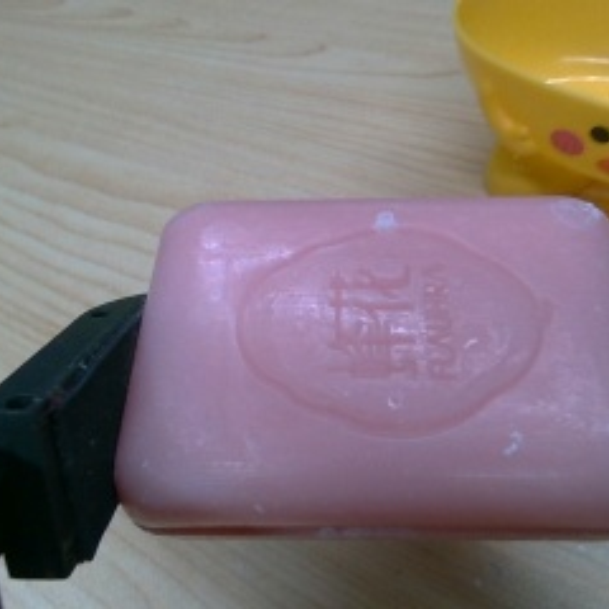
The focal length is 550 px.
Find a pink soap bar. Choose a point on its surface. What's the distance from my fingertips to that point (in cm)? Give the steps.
Where the fingertips would meet: pixel (380, 336), depth ≈ 11.2 cm
Pink soap bar: pixel (394, 384), depth ≈ 7.3 cm
Forward = object depth - fingertip depth = 7.3 - 11.2 = -3.9 cm
Right of the fingertips ≈ -0.1 cm
Down from the fingertips ≈ 0.4 cm
Total distance = √(forward² + right² + down²) = √((-3.9)² + (-0.1)² + 0.4²) = 3.9 cm
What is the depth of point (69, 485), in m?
0.07
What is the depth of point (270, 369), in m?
0.08
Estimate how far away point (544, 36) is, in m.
0.19
